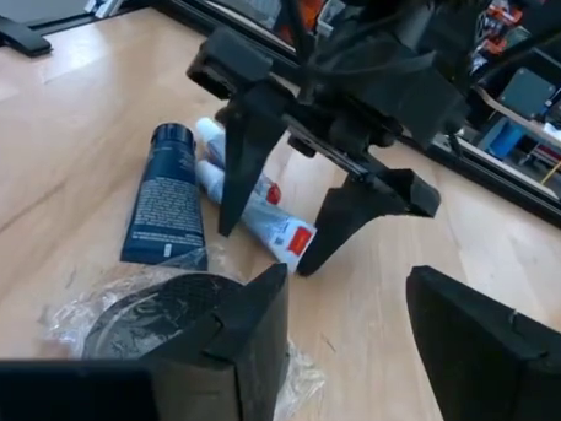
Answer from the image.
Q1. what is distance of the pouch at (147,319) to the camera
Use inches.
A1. That's 7.2 in.

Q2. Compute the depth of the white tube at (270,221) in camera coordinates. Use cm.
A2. Depth: 25.4 cm.

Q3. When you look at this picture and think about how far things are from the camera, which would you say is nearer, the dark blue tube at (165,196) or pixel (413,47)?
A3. I'd say pixel (413,47).

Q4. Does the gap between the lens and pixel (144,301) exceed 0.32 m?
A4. Nope.

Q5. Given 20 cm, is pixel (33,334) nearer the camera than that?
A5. Yep.

